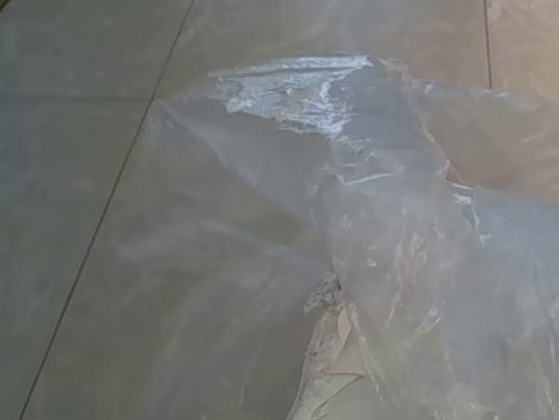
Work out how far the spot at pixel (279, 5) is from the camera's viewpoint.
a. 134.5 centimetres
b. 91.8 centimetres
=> a
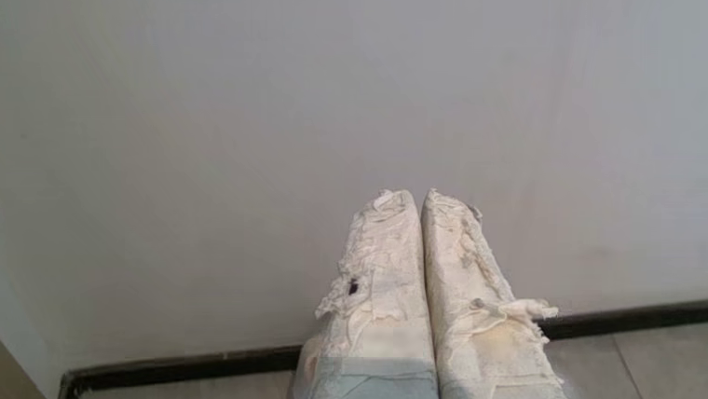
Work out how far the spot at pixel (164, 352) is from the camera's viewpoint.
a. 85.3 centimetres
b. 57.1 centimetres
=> a
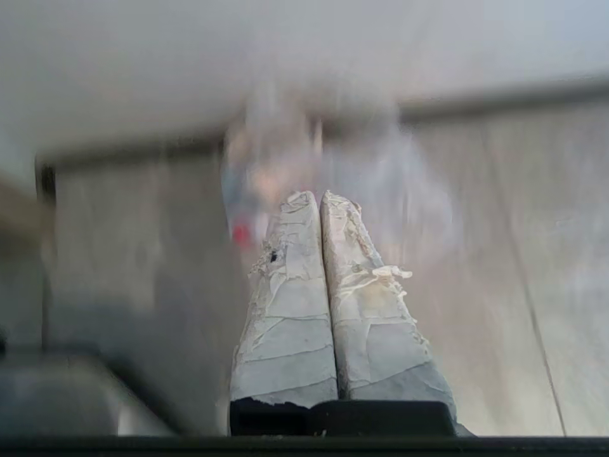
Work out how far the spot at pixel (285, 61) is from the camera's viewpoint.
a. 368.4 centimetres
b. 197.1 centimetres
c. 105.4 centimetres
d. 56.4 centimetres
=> d
